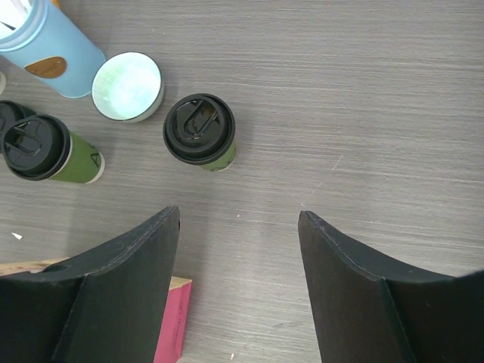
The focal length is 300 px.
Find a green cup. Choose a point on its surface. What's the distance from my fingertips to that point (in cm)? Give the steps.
Where the fingertips would meet: pixel (237, 216), depth ≈ 14.9 cm
Green cup: pixel (41, 150), depth ≈ 36.8 cm
Forward = object depth - fingertip depth = 36.8 - 14.9 = 21.9 cm
Right of the fingertips ≈ -25.1 cm
Down from the fingertips ≈ -5.6 cm
Straight-line distance = √(forward² + right² + down²) = √(21.9² + (-25.1)² + (-5.6)²) = 33.8 cm
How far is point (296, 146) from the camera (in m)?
0.449
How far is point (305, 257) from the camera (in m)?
0.134
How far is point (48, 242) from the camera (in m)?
0.473
